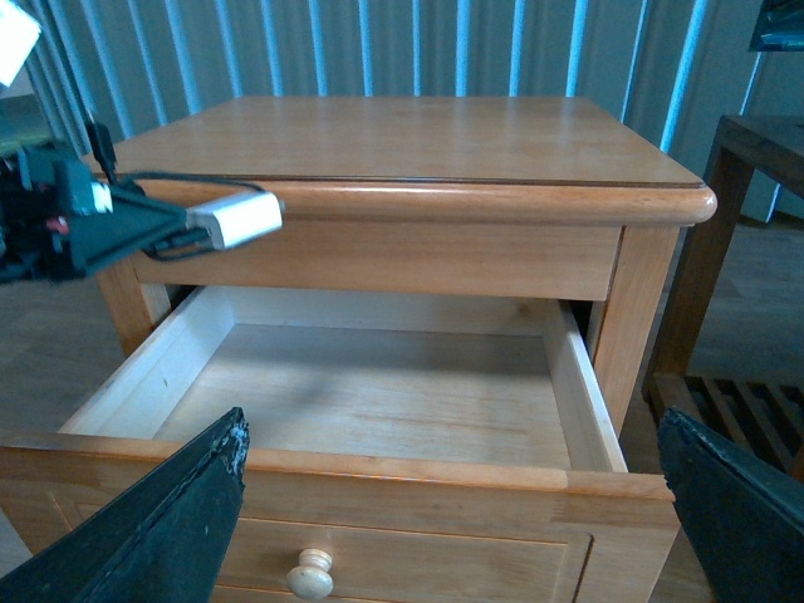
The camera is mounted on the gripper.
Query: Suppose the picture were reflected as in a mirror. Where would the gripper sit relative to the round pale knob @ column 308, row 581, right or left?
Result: left
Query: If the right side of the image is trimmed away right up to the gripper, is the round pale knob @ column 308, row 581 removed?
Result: no
